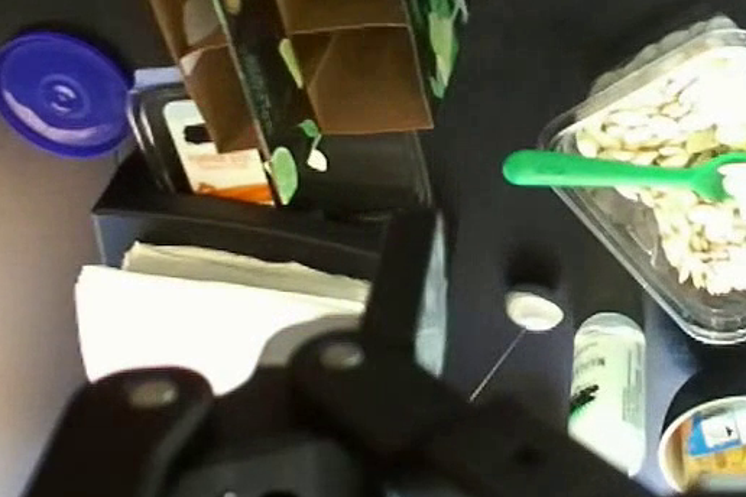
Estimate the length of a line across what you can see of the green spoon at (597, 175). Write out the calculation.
Physical size ≈ 12.4 cm
Edge pixels: (503, 174), (724, 177)
Size in pixels = √((724 - 503)² + (177 - 174)²) = 221 px
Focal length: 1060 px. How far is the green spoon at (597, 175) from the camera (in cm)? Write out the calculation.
Distance = focal length × physical size / size in pixels = 1060 × 12.4 / 221 = 59.5 cm
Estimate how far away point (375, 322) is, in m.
0.123
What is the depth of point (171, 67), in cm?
63.0
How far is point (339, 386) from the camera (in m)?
0.109
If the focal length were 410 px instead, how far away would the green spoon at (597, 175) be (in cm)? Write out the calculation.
Distance = focal length × physical size / size in pixels = 410 × 12.4 / 221 = 23.0 cm
